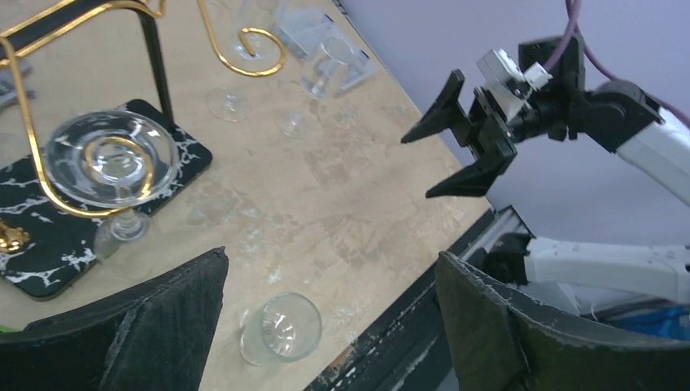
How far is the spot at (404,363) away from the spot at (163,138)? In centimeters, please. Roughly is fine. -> 47
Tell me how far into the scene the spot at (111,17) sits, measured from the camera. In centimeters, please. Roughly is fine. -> 56
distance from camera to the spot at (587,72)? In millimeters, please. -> 660
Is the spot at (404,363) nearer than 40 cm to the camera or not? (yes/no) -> No.
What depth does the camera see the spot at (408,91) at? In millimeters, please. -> 948
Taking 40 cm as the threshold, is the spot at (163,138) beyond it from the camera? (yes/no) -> No.
